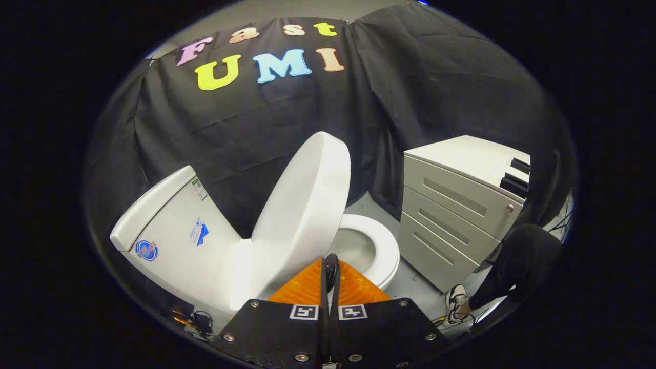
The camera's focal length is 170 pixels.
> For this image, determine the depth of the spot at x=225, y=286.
26 centimeters
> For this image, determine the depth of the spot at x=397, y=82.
80 centimeters
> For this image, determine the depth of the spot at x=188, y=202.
27 centimeters
